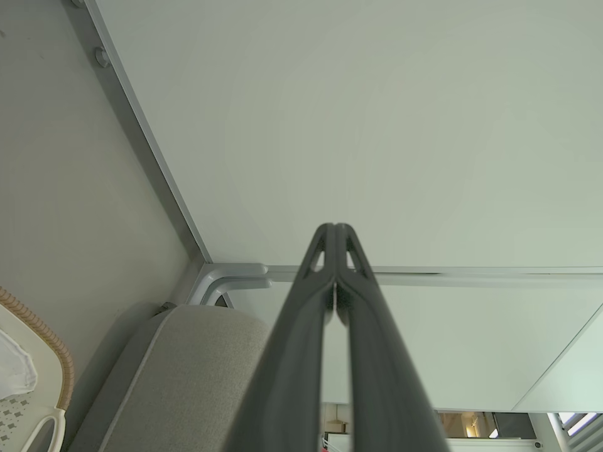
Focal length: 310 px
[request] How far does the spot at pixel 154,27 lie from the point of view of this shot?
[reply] Roughly 57.1 cm from the viewpoint.
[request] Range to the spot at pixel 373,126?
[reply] The depth is 62.0 cm.
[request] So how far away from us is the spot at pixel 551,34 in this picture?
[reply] Somewhere near 48.4 cm.
